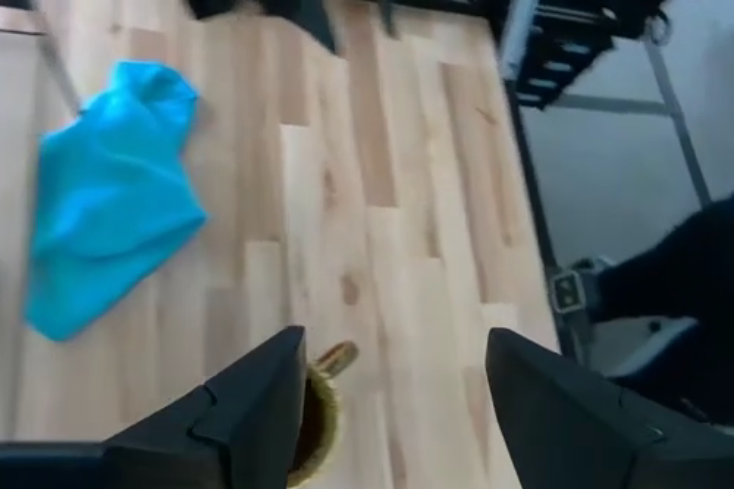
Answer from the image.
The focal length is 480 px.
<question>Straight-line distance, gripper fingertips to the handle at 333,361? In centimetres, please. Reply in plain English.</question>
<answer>The separation between the fingertips and the handle at 333,361 measures 32.9 centimetres.</answer>
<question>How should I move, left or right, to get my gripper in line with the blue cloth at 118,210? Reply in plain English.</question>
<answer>Relative to the end effector, the blue cloth at 118,210 falls on the left.</answer>
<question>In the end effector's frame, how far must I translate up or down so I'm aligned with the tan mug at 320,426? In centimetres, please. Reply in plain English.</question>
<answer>In the tool frame, the vertical correction needed to align with the tan mug at 320,426 is 19.7 centimetres down.</answer>
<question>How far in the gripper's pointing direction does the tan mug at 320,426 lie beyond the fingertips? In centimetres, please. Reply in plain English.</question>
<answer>Only counting the approach direction, the tan mug at 320,426 is forward of the fingertip plane by 22.2 centimetres.</answer>
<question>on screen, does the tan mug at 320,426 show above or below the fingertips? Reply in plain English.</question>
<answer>The tan mug at 320,426 appears below the fingertips in the image.</answer>
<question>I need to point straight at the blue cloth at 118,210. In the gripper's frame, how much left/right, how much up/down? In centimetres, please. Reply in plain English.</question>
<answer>To center the blue cloth at 118,210 on the tool axis, the gripper moves 24.1 centimetres to the left and 4.6 centimetres down.</answer>
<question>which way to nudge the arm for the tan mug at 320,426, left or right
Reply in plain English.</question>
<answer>Relative to my fingers, the tan mug at 320,426 is on my left.</answer>
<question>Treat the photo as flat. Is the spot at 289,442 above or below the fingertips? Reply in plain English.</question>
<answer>The spot at 289,442 appears below the fingertips in the photo.</answer>
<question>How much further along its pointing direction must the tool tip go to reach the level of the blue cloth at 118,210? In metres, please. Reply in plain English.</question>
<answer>The along-axis distance from the fingertips to the blue cloth at 118,210 works out to 0.341 metres.</answer>
